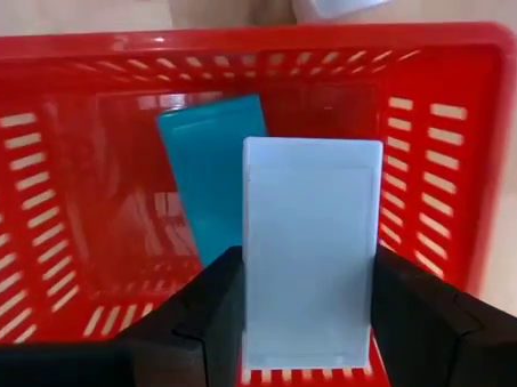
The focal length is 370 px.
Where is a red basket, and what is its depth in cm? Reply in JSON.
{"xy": [54, 252], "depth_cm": 14.3}
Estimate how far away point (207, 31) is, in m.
0.086
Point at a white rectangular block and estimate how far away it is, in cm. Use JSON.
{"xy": [309, 177], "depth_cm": 9.2}
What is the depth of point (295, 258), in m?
0.095
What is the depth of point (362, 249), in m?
0.095
